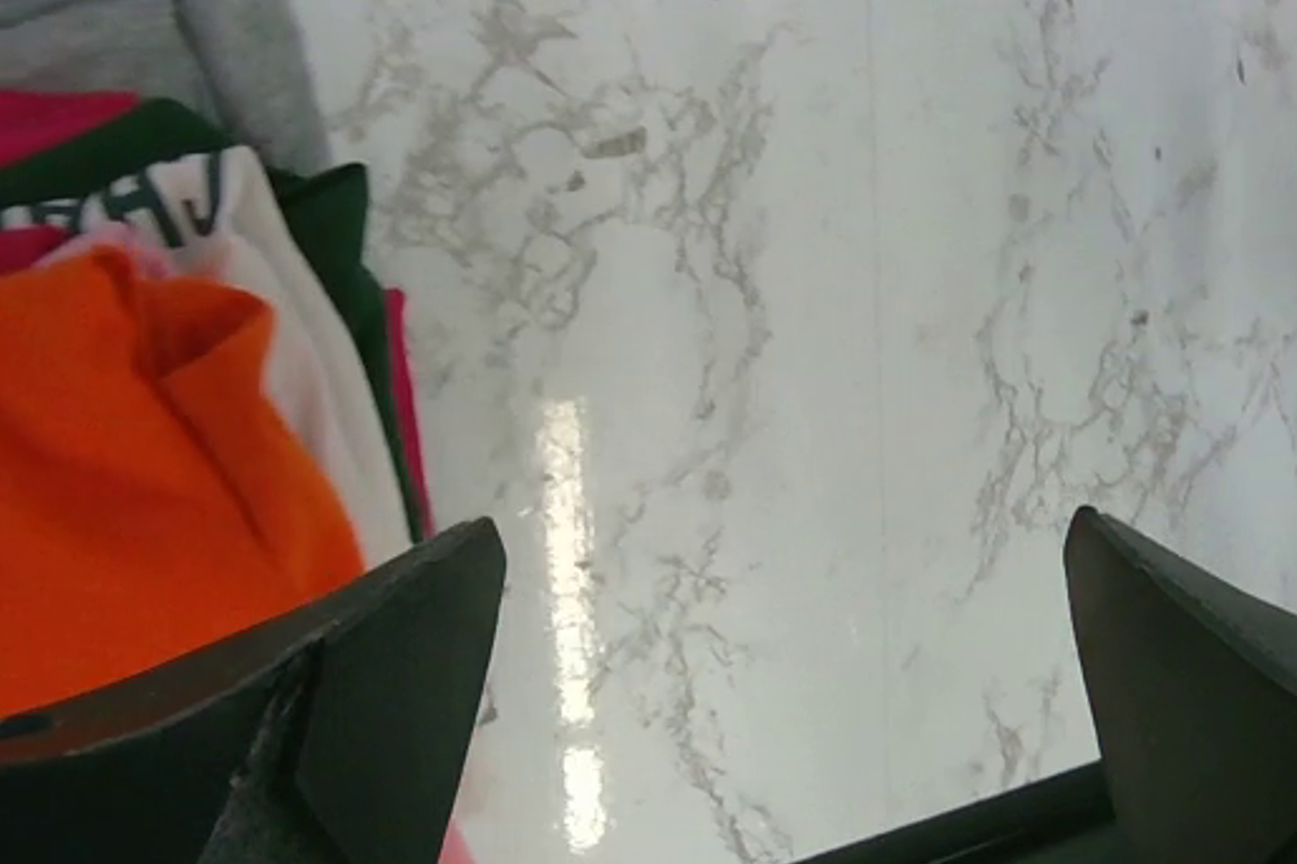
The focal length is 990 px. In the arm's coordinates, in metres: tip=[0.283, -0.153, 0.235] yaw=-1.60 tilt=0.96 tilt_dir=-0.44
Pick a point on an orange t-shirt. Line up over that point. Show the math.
Orange t-shirt: pixel (122, 467)
Where the gripper would land: (472, 459)
Gap right in the image: about -0.092 m
Gap up in the image: about 0.009 m
Image right, in the arm's axes = (cos(yaw), sin(yaw)) = (cos(-1.60), sin(-1.60)) = (-0.029, -1.000)
Image up, in the arm's axes = (-sin(yaw), cos(yaw)) = (1.000, -0.029)
Move = gap right * image right + gap up * image up = -0.092 * (-0.029, -1.000) + 0.009 * (1.000, -0.029) = (0.012, 0.092) m
Goal = tip + move = (0.283, -0.153) + (0.012, 0.092) = (0.295, -0.061) m
Distance to move = sqrt(0.012^2 + 0.092^2) = 0.093 m
Lined up before moving (within 0.02 m)? 0.093 >= 0.02, so no
